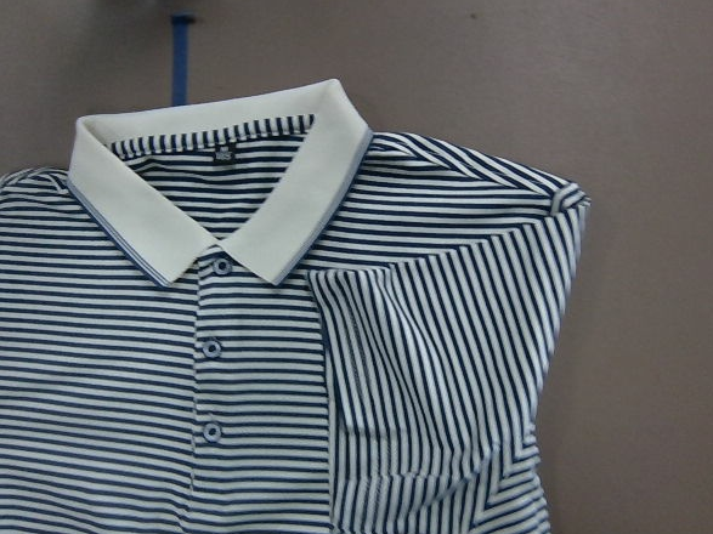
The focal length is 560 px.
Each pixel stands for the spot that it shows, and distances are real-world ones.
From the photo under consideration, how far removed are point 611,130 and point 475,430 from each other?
0.19 meters

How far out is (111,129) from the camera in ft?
1.14

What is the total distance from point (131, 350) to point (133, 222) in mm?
78

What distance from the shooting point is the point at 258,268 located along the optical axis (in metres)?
0.34

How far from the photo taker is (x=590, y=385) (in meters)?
0.31

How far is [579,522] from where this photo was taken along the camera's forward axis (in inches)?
11.99

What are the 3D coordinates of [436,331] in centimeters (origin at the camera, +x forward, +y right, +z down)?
(31.7, 4.5, 3.7)

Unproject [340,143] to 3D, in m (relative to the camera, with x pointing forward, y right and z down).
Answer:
(0.328, -0.009, -0.072)

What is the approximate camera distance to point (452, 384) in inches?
12.18

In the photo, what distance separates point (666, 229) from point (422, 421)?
17.5 cm

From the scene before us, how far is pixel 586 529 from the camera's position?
11.96 inches

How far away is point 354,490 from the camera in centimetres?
31.8

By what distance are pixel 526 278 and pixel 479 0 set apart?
0.17 meters

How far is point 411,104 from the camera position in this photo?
34.0cm

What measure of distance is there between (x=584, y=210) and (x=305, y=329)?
173mm

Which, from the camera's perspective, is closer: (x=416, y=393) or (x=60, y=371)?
(x=416, y=393)

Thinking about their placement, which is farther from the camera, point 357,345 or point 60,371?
point 60,371

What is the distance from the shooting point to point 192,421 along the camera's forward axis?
0.34 m

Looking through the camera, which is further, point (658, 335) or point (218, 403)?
point (218, 403)

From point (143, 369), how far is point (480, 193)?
0.23m

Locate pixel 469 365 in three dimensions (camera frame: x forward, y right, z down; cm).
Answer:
(31.0, 6.3, 5.5)
